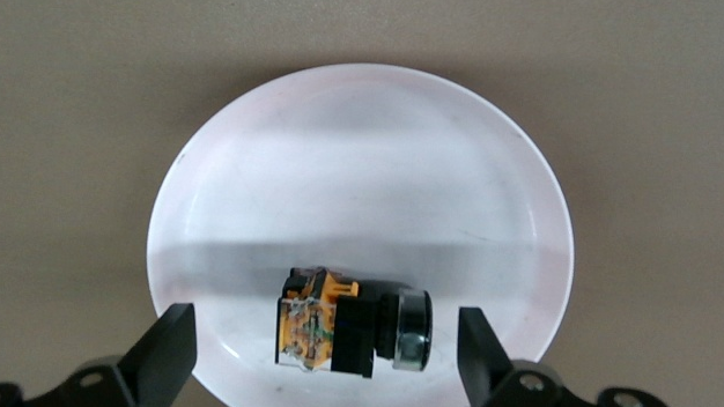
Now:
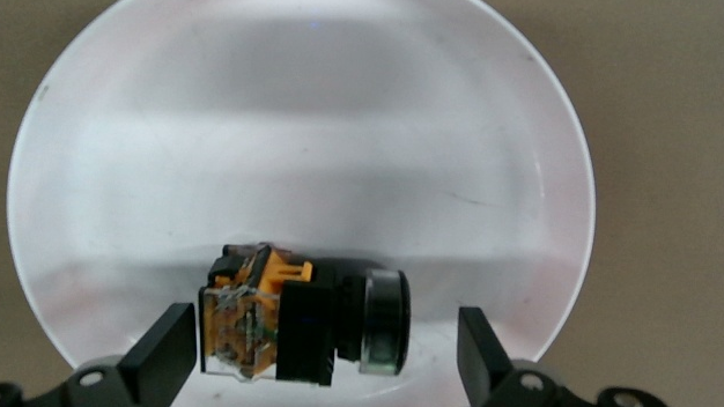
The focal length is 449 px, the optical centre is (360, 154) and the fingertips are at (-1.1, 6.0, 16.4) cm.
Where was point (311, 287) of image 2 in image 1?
[358, 301]
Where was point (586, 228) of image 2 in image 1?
[568, 262]
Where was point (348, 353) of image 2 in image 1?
[385, 352]
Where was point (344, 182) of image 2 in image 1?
[382, 222]
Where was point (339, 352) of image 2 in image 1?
[378, 351]
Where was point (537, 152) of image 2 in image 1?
[529, 202]
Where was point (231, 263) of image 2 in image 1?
[299, 281]
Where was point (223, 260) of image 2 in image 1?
[292, 279]
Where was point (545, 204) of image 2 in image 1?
[537, 241]
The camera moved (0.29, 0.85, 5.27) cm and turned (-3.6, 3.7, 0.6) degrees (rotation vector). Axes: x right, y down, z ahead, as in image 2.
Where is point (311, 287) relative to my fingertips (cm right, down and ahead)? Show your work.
In image 1: (358, 301)
Lens distortion: small
Corrected for the turn = (358, 301) rotated by (3.6, -3.7, -0.6) degrees = (331, 271)
Disparity in x = 331 - 311 = 20 px
Pixels from centre = 331 - 360 = -29 px
Depth = (focal length * move right - pixels from centre * move ahead) / disparity = (449 * 0.29 - (-29) * 5.27) / 20 = (130.21 - (-152.83)) / 20 = 283.04 / 20 = 14.2 cm
Right of the camera = (x - centre x) * depth / focal length = (311 - 360) * 14.2 / 449 = -1.5 cm
Down from the camera = (y - centre y) * depth / focal length = (287 - 154) * 14.2 / 449 = 4.2 cm
From the fingertips = (right, down, depth) - fingertips = (-1.5, 4.2, 14.2) - (-1.1, 6.0, 16.4) = (-0.4, -1.8, -2.2) cm
Would the fingertips close on that exact spot? no
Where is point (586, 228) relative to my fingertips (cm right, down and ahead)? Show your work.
In image 1: (568, 262)
Lens distortion: small
Corrected for the turn = (568, 262) rotated by (3.6, -3.7, -0.6) degrees = (532, 228)
Disparity in x = 532 - 586 = -54 px
Pixels from centre = 532 - 360 = 172 px
Depth = (focal length * move right - pixels from centre * move ahead) / disparity = (449 * 0.29 - 172 * 5.27) / (-54) = (130.21 - 906.44) / (-54) = -776.23 / (-54) = 14.4 cm
Right of the camera = (x - centre x) * depth / focal length = (586 - 360) * 14.4 / 449 = 7.2 cm
Down from the camera = (y - centre y) * depth / focal length = (228 - 154) * 14.4 / 449 = 2.4 cm
From the fingertips = (right, down, depth) - fingertips = (7.2, 2.4, 14.4) - (-1.1, 6.0, 16.4) = (8.3, -3.6, -2.0) cm
Would the fingertips close on that exact spot? no
